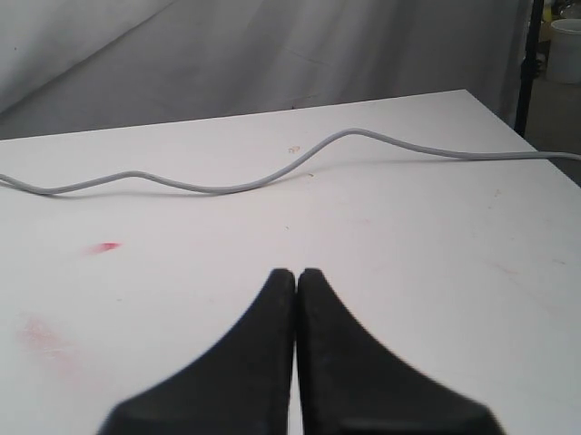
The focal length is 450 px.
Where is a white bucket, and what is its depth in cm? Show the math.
Position in the image: (564, 70)
Edges: (564, 19), (564, 82)
Span in pixels = 82 - 19 = 63 px
Physical span: about 39.7 cm
Distance = focal length * physical span / span in pixels = 450 * 39.7 / 63 = 283.6 cm
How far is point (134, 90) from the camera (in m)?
0.922
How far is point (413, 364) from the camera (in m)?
0.306
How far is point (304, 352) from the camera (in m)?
0.093
